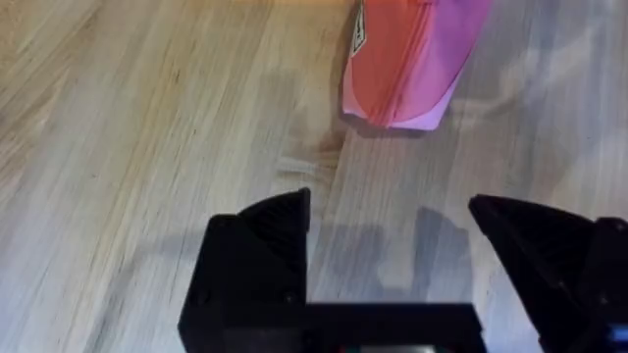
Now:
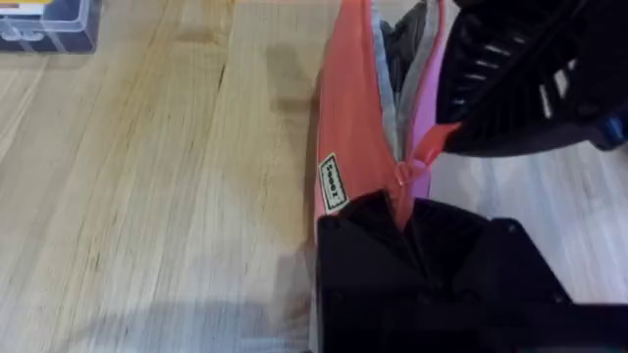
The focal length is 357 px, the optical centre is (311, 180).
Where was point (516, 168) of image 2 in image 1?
[576, 66]
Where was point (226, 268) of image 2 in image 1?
[277, 101]
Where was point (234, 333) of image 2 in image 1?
[276, 152]
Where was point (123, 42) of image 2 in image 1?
out of view
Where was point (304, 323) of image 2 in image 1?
[334, 157]
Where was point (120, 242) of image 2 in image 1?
[196, 64]
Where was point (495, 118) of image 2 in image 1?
out of view
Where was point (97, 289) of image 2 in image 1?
[176, 97]
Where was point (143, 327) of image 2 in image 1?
[208, 132]
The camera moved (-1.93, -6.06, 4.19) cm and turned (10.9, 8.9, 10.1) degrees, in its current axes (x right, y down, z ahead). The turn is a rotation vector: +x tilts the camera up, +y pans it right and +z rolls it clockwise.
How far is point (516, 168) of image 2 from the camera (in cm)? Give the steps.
Match in image 1: (576, 66)
Lens distortion: small
With the camera's turn undone = (576, 66) rotated by (-10.9, -8.9, -10.1) degrees = (474, 110)
Parallax in y = 110 - 168 = -58 px
Pixels from centre = 110 - 180 = -70 px
Depth = (focal length · move down - pixels from centre · move ahead) / parallax = (357 · (-6.06) - (-70) · 4.19) / (-58) = (-2163.42 - (-293.3)) / (-58) = -1870.12 / (-58) = 32.2 cm
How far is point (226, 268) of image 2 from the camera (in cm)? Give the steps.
Match in image 1: (277, 101)
Lens distortion: small
With the camera's turn undone = (277, 101) rotated by (-10.9, -8.9, -10.1) degrees = (214, 181)
Parallax in y = 181 - 268 = -87 px
Pixels from centre = 181 - 180 = 1 px
Depth = (focal length · move down - pixels from centre · move ahead) / parallax = (357 · (-6.06) - 1 · 4.19) / (-87) = (-2163.42 - 4.19) / (-87) = -2167.61 / (-87) = 24.9 cm
